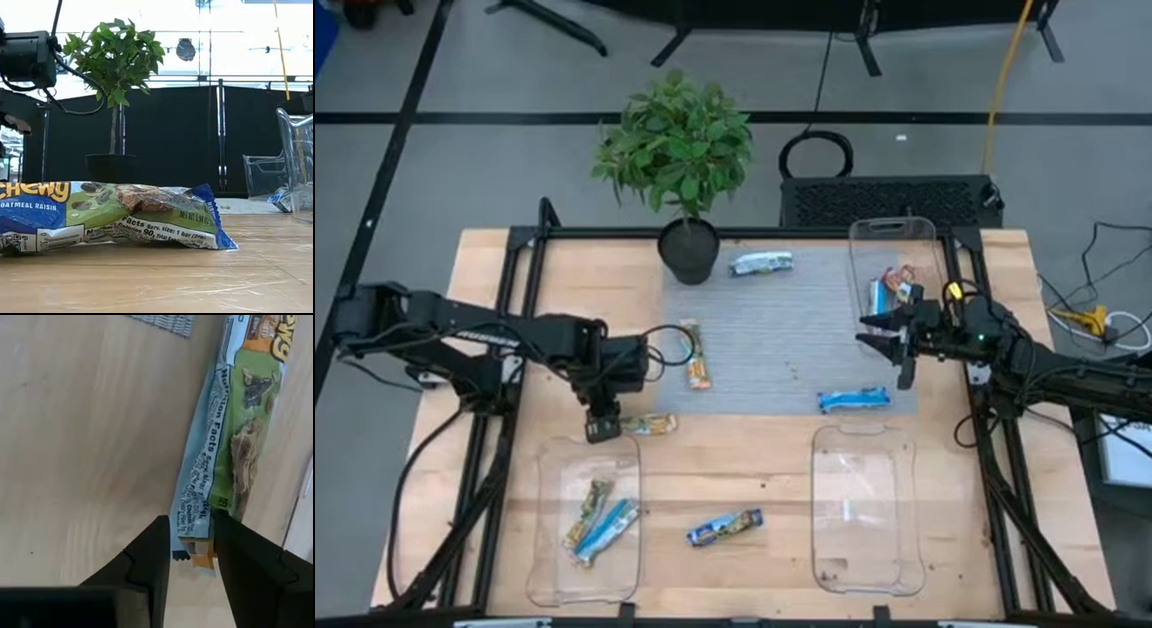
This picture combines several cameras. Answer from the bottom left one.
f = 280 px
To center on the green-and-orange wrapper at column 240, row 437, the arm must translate right.
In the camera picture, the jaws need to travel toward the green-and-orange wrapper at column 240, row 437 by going up.
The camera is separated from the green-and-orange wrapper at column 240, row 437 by 11 cm.
